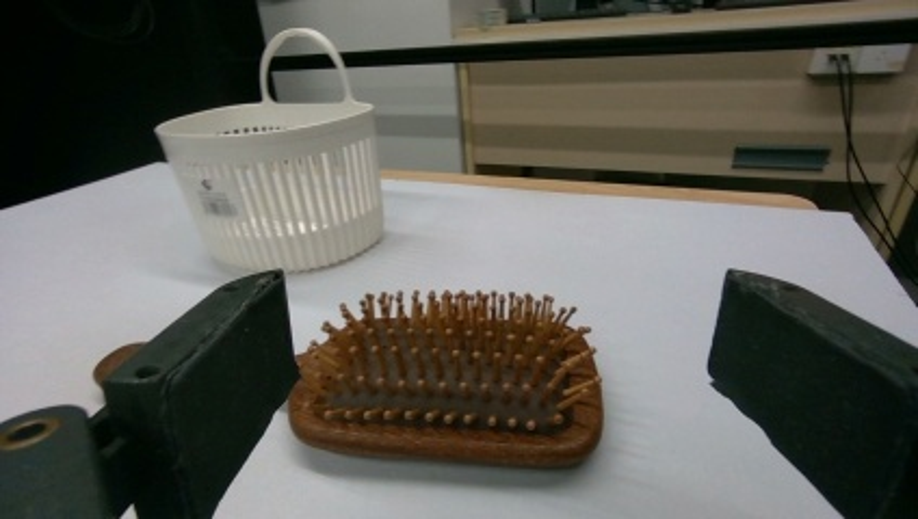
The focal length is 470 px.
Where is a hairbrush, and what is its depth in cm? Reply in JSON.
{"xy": [453, 377], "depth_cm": 18.7}
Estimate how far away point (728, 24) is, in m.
1.100
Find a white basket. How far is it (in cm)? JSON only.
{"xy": [276, 167], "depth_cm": 29.4}
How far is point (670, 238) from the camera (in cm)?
34.0
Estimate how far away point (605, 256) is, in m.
0.324
